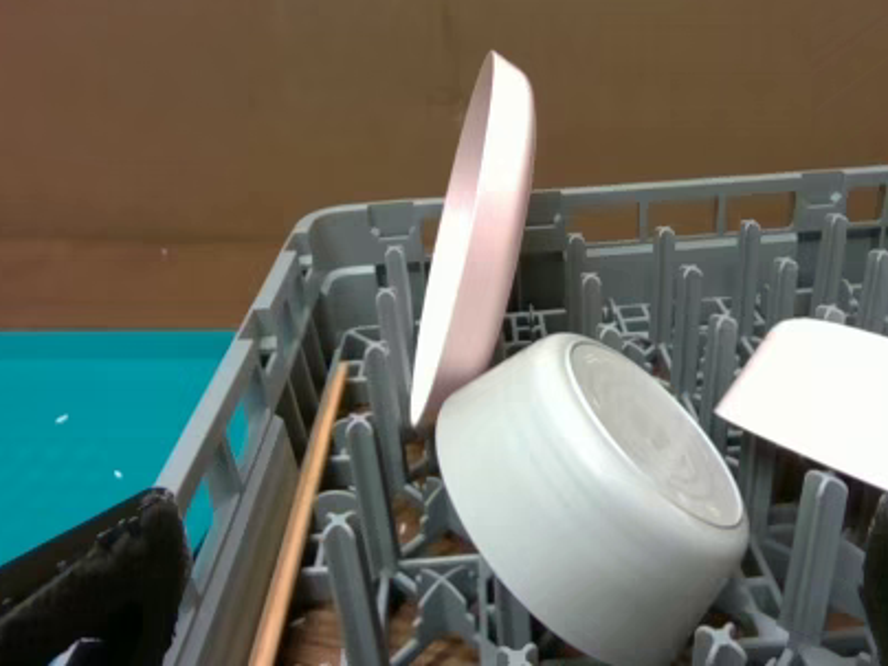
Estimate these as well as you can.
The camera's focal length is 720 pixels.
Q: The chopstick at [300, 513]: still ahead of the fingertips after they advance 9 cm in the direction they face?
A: Yes
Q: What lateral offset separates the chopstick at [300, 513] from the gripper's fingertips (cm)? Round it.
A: Left 10 cm
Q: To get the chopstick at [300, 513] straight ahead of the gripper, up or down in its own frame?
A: Down
